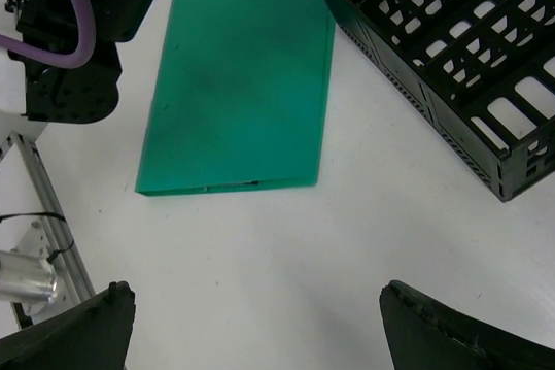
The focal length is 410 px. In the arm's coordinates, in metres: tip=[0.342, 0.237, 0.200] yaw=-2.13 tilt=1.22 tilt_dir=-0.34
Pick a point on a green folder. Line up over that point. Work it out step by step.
Green folder: at (237, 121)
Spot straight below the gripper: (395, 326)
Gap right in the image ~ -0.142 m
Gap up in the image ~ 0.229 m
Image right, in the arm's axes = (cos(yaw), sin(yaw)) = (cos(-2.13), sin(-2.13)) = (-0.531, -0.848)
Image up, in the arm's axes = (-sin(yaw), cos(yaw)) = (0.848, -0.531)
Move = gap right * image right + gap up * image up = -0.142 * (-0.531, -0.848) + 0.229 * (0.848, -0.531) = (0.270, -0.001) m
New position = tip + move = (0.342, 0.237) + (0.270, -0.001) = (0.612, 0.236) m
Distance to move = sqrt(0.270**2 + (-0.001)**2) = 0.270 m
Lined up to begin with (within 0.02 m)? 0.270 >= 0.02, so no
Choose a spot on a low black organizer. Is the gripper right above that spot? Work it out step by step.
Low black organizer: at (484, 54)
Spot straight below the gripper: (395, 326)
Gap right in the image ~ 0.101 m
Gap up in the image ~ 0.212 m
Image right, in the arm's axes = (cos(yaw), sin(yaw)) = (cos(-2.13), sin(-2.13)) = (-0.531, -0.848)
Image up, in the arm's axes = (-sin(yaw), cos(yaw)) = (0.848, -0.531)
Move = gap right * image right + gap up * image up = 0.101 * (-0.531, -0.848) + 0.212 * (0.848, -0.531) = (0.126, -0.198) m
New position = tip + move = (0.342, 0.237) + (0.126, -0.198) = (0.468, 0.039) m
Distance to move = sqrt(0.126**2 + (-0.198)**2) = 0.235 m
Lined up (within 0.02 m)? 0.235 >= 0.02, so no
